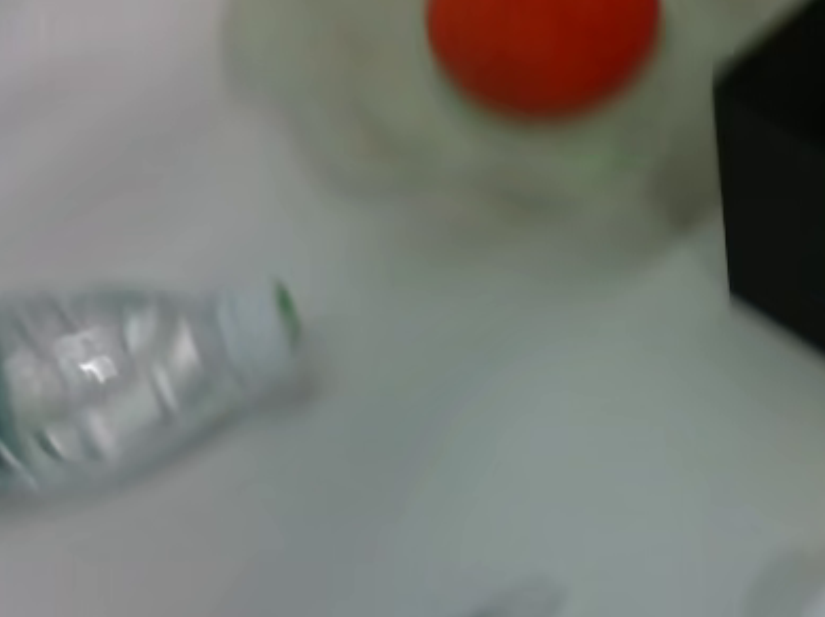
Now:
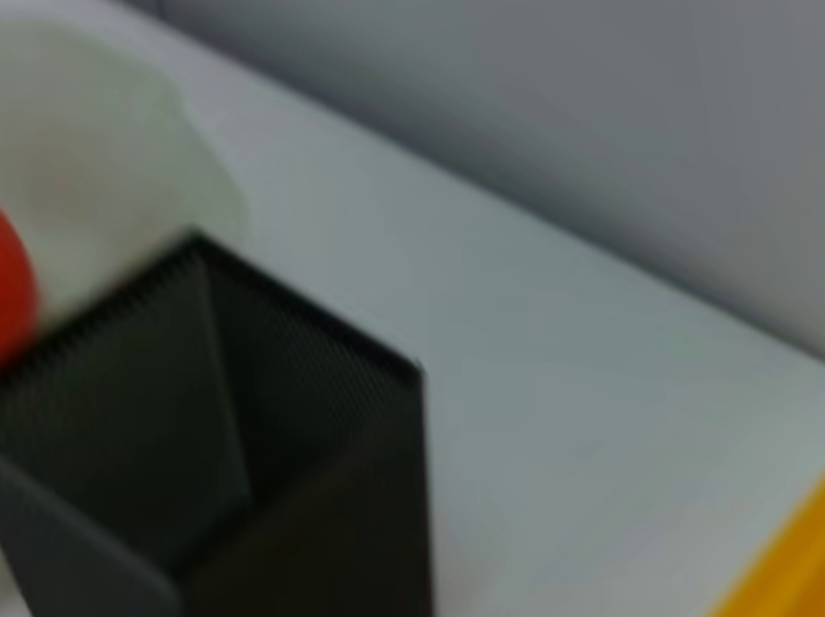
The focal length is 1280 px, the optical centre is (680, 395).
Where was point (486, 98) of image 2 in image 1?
out of view
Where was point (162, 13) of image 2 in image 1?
out of view
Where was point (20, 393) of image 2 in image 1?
[756, 54]
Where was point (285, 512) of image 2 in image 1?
out of view
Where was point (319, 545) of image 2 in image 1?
out of view
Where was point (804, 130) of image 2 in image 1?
out of view
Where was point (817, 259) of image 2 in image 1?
out of view
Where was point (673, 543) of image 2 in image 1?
out of view
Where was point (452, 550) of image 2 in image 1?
out of view
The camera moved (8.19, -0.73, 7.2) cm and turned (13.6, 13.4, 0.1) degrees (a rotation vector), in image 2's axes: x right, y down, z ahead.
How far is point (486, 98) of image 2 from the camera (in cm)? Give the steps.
Match in image 1: out of view, so can't triangulate
Estimated depth ≈ 50.0 cm
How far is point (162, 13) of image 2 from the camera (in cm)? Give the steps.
Match in image 1: out of view, so can't triangulate
Estimated depth ≈ 58.2 cm
